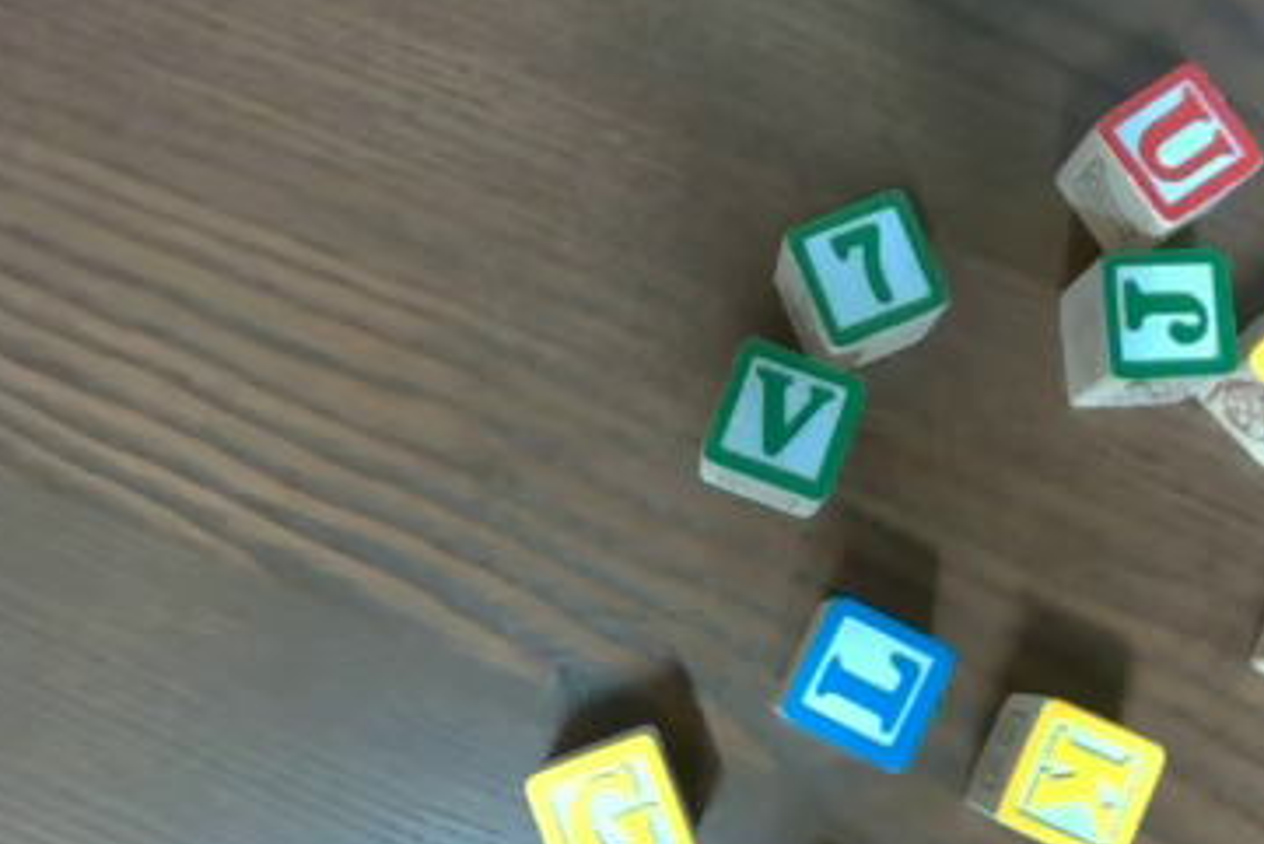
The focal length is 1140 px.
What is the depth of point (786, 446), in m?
0.255
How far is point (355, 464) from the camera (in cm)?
28.3
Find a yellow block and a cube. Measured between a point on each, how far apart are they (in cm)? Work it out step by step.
Yellow block: at (607, 796), depth ≈ 24.8 cm
Cube: at (1066, 775), depth ≈ 25.1 cm
Offset in the image plane ≈ 10.1 cm
Depth offset = 25.1 - 24.8 = 0.3 cm
Straight-line distance = √(offset in the image plane² + depth offset²) = √(10.1² + 0.3²) = 10.1 cm
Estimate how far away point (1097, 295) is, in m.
0.264
